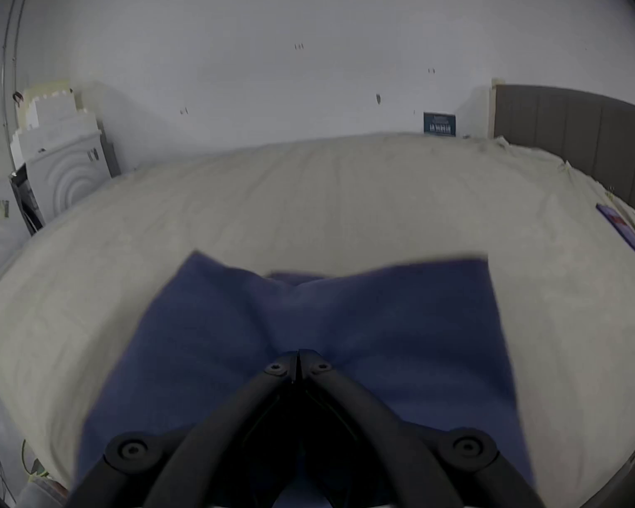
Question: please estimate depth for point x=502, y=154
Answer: 55.0 centimeters

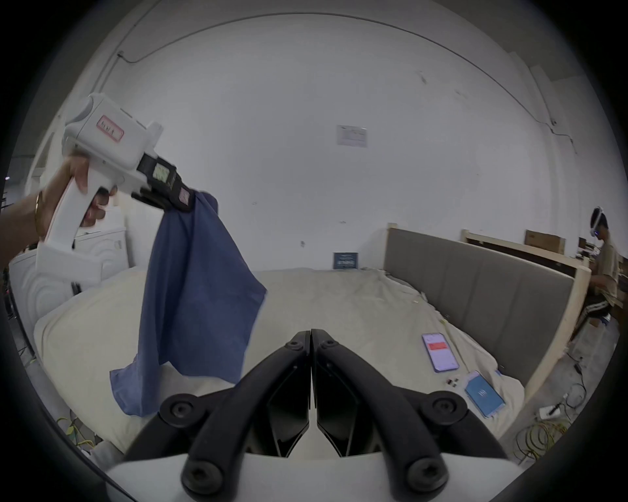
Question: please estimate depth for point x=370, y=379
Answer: 5.8 centimeters

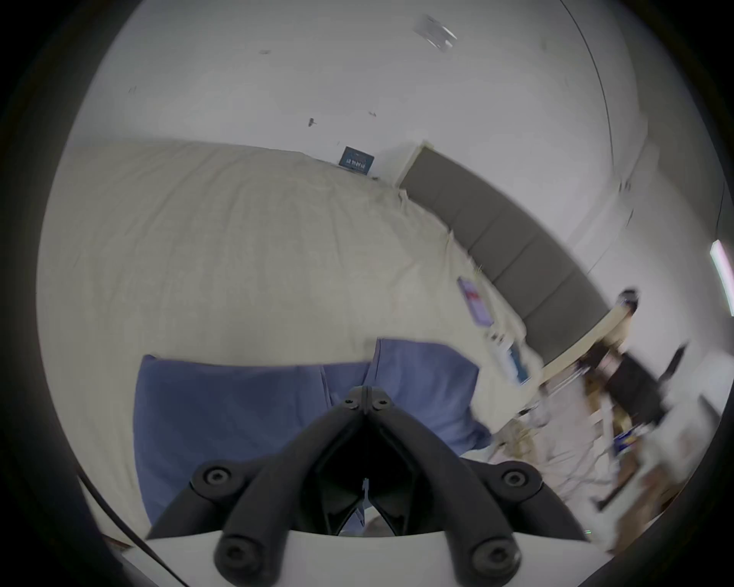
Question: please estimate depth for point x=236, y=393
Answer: 16.6 centimeters

